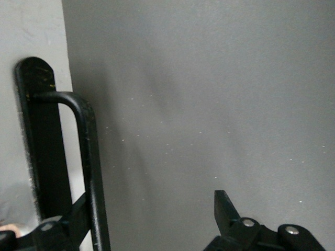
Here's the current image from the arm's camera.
**Where do I need to move, side to side and up and down, to be pointing at the black bar handle at <89, 173>, in millimetres? No need to be exact. Leave out the unit. Use signs: + is right and down.**
(-38, -38)

